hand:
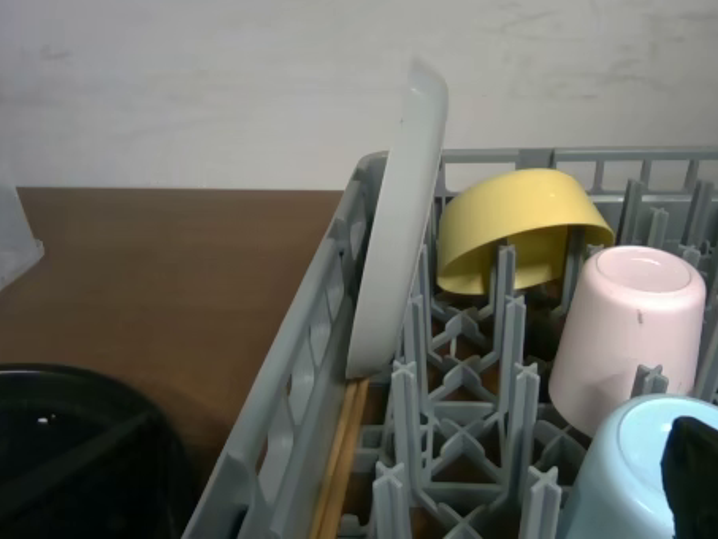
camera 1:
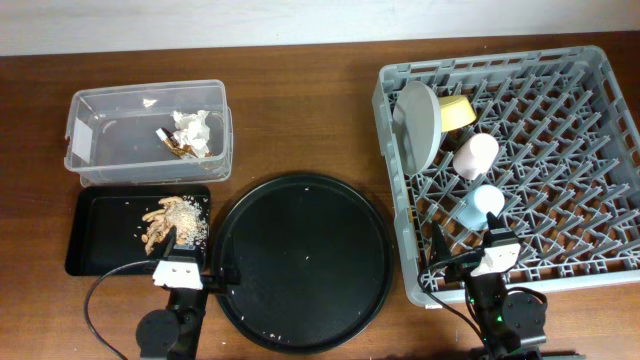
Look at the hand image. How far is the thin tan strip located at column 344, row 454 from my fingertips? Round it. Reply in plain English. Something like 21 cm.
